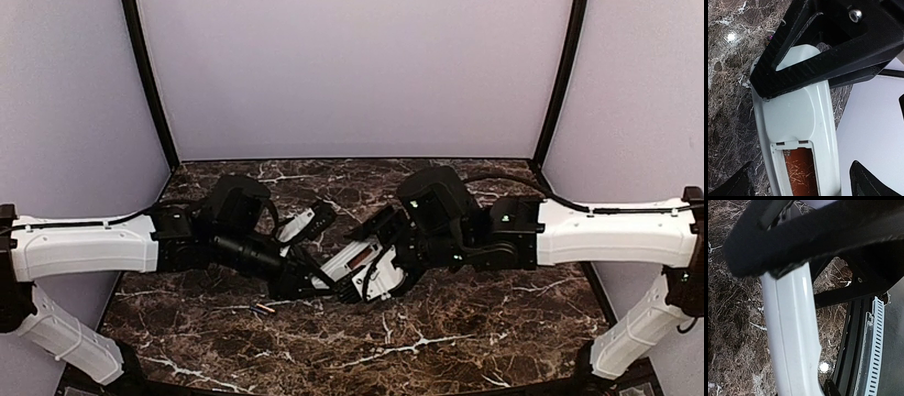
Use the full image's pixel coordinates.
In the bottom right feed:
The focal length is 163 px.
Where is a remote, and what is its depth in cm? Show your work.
Location: (791, 342)
Endpoints: (768, 344), (818, 337)
Size in pixels = sqrt((818 - 768)^2 + (344 - 337)^2) = 50 px
Real size ≈ 1.9 cm
Distance from the camera = focal length * real size / size in pixels = 163 * 1.9 / 50 = 6.2 cm
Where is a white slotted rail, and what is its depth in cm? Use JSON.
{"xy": [872, 347], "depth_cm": 35.1}
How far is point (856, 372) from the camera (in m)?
0.305
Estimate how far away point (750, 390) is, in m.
0.215
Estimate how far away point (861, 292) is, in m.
0.117
